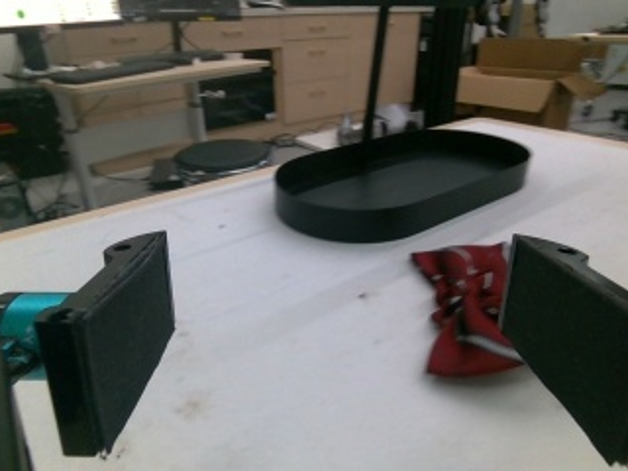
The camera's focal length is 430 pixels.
viewer distance to the spot at x=20, y=101 (cm)	218.6
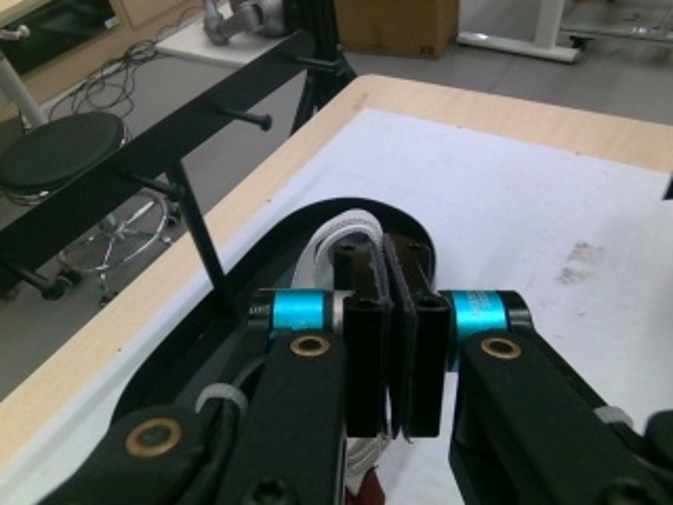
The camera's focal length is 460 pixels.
viewer distance to the spot at x=137, y=320 (cm)	41.0
